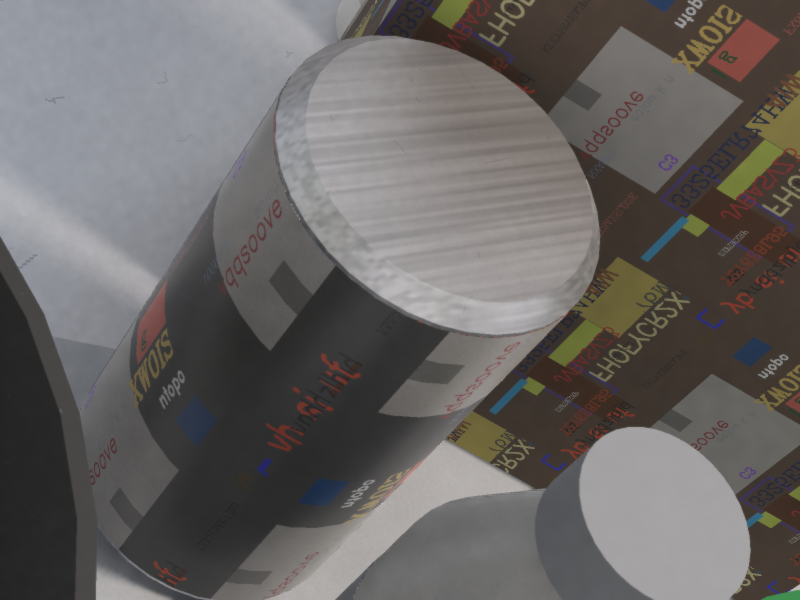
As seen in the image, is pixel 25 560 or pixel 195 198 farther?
pixel 195 198

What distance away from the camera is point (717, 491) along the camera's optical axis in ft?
0.878

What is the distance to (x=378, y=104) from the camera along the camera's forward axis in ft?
1.029

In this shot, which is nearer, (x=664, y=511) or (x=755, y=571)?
(x=664, y=511)

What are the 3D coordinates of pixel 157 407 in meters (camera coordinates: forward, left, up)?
(0.347, 0.048, -0.021)

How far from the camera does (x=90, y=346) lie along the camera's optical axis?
1.335ft

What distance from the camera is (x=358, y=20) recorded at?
1.351 ft

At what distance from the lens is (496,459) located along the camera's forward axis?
44.0cm

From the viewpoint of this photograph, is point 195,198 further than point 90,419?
Yes

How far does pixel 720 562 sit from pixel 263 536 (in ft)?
0.404

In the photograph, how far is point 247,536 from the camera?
0.357 meters

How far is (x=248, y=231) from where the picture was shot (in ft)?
1.018

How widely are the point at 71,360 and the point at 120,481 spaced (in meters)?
0.048

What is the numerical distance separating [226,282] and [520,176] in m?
0.057

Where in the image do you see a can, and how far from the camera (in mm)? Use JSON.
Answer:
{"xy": [334, 315], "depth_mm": 302}

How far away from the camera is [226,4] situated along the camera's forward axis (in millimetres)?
490

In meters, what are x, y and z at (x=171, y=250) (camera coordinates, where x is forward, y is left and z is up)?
(0.434, 0.057, 0.012)
